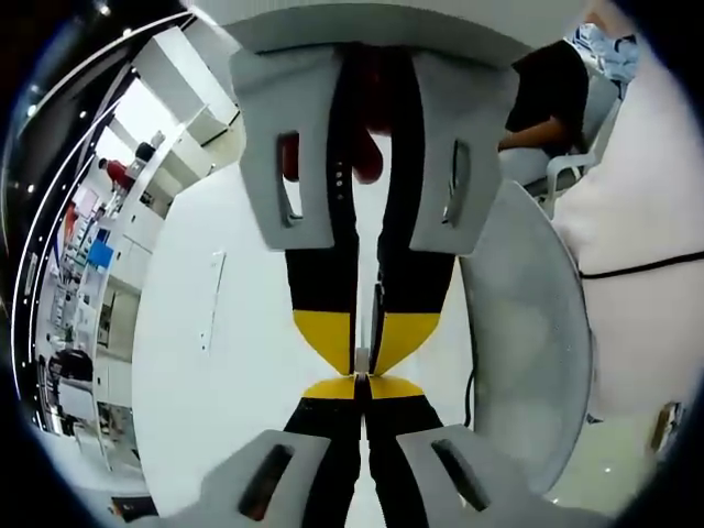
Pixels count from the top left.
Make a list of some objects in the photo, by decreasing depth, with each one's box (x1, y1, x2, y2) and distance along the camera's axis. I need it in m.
1. white cabinet: [163, 132, 212, 188]; 2.145 m
2. white strip: [199, 250, 227, 353]; 0.556 m

